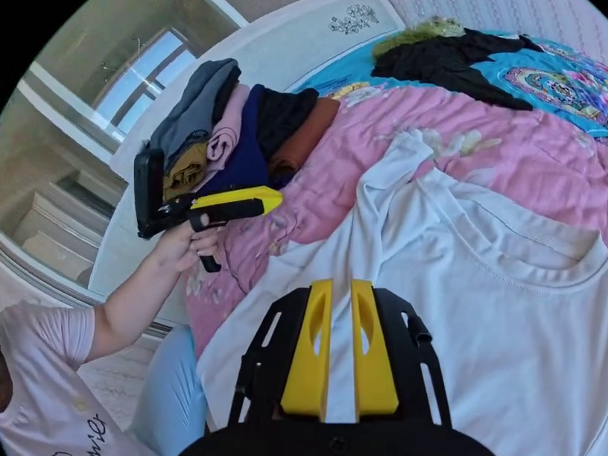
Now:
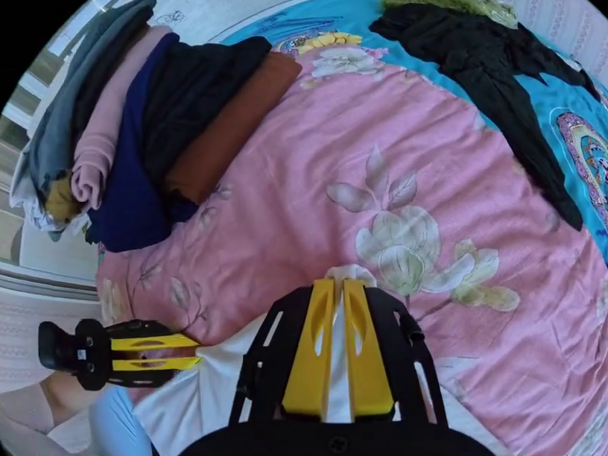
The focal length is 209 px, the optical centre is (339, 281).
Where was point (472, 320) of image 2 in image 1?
[475, 155]
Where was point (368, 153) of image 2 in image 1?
[390, 122]
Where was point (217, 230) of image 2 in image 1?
[309, 178]
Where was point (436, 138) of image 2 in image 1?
[425, 107]
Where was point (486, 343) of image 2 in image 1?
[491, 161]
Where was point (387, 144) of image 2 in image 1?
[399, 116]
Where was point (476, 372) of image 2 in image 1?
[496, 178]
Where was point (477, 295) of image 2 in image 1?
[472, 147]
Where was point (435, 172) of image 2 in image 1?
[428, 117]
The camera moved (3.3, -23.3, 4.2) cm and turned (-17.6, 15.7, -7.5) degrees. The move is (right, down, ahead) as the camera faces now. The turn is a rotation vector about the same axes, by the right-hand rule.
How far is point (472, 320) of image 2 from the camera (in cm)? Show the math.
Same point in image 1: (475, 155)
Lens distortion: too large to triangulate
Estimated depth ≈ 15.1 cm
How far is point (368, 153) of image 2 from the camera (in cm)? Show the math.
Same point in image 1: (390, 122)
Lens distortion: too large to triangulate
Estimated depth ≈ 18.5 cm
